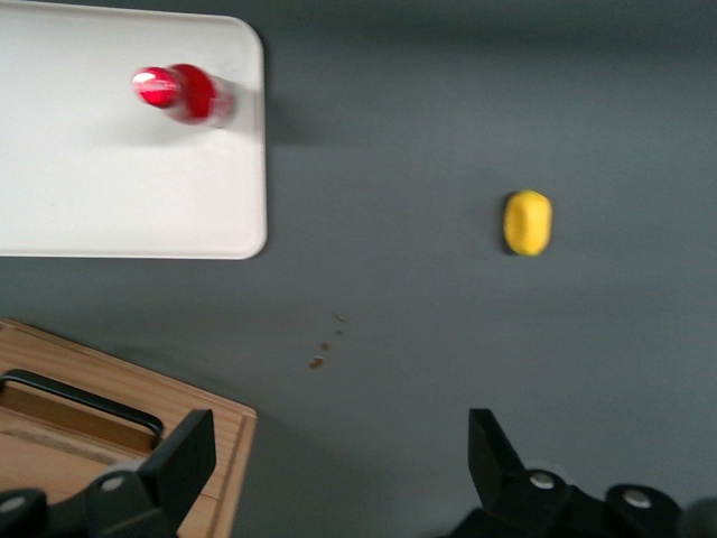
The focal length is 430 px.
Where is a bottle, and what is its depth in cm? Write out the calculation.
Position in the image: (195, 98)
Edges: (172, 117), (197, 68)
Span in pixels = √((197 - 172)² + (117 - 68)²) = 55 px
True span ≈ 4.7 cm
Distance from the camera = focal length × true span / span in pixels = 430 × 4.7 / 55 = 36.7 cm
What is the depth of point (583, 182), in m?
0.559
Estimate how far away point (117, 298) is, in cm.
54.2
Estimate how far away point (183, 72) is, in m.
0.347
